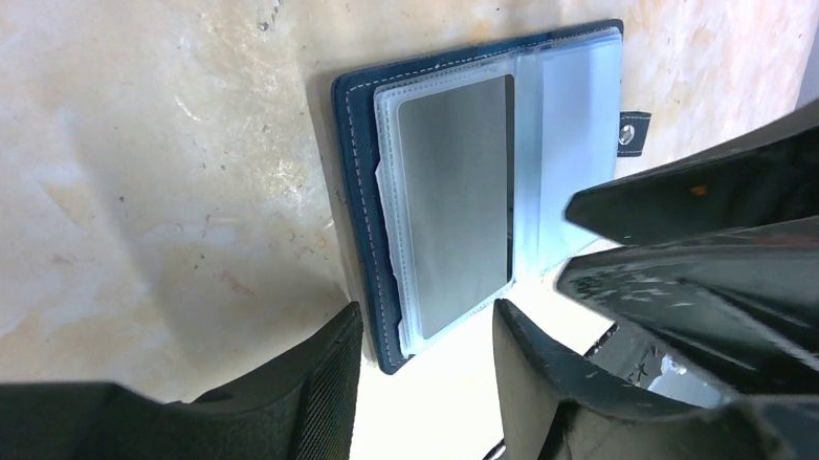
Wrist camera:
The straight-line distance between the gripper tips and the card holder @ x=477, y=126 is 2.5 in.
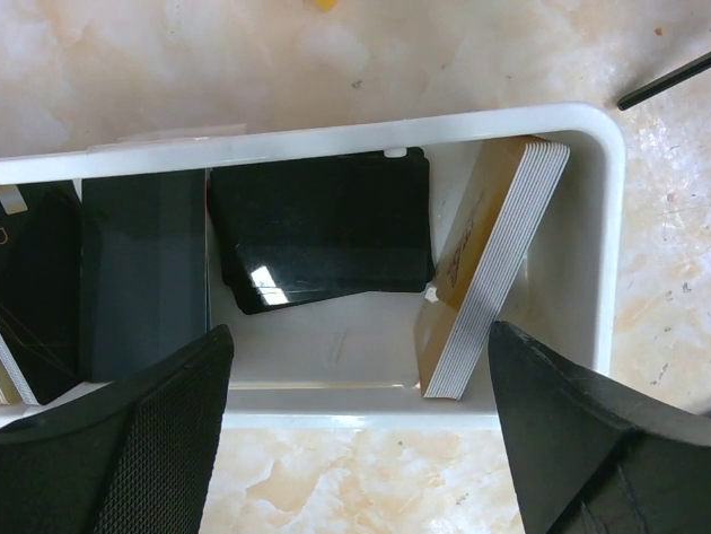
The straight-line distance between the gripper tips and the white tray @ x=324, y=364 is 2.0 in.
